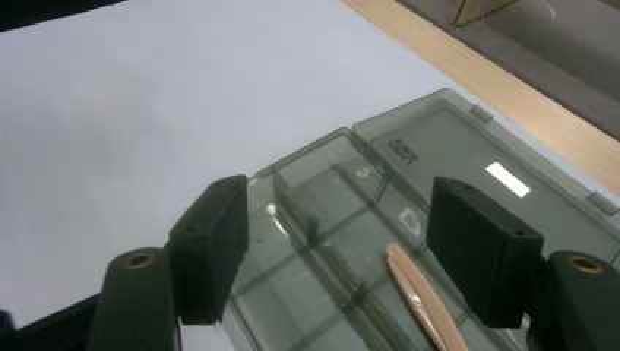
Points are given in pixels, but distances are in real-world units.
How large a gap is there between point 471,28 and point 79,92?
5.603ft

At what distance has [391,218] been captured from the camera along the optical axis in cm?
23.8

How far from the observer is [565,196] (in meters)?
0.251

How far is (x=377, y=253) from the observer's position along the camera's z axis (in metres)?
0.224

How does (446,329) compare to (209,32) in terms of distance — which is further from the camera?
(209,32)

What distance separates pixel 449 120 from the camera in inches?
11.37

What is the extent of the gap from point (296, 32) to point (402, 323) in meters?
0.319

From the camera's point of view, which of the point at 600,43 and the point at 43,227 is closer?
the point at 43,227

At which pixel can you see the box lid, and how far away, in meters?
(506, 179), 0.260 meters

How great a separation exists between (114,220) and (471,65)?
1.323ft

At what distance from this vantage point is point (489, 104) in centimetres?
34.1

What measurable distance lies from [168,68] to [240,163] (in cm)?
14.7

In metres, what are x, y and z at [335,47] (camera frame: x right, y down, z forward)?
(0.029, -0.144, 0.357)

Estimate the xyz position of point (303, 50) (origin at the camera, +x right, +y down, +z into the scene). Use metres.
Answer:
(-0.007, -0.138, 0.351)

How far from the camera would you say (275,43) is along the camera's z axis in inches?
14.05

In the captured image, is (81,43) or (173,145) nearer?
(173,145)

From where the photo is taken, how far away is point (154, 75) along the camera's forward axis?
319 millimetres

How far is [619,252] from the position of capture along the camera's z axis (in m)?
0.227
